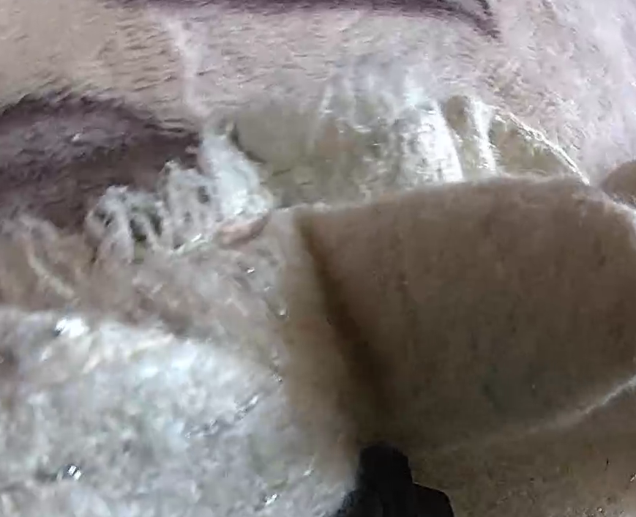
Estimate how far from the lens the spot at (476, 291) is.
101 millimetres.

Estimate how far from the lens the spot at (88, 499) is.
71 millimetres.

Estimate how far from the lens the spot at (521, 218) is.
99 millimetres.

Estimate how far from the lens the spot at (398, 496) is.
89 millimetres.

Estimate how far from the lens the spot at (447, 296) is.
103 millimetres.

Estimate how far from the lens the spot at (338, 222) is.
115 millimetres.

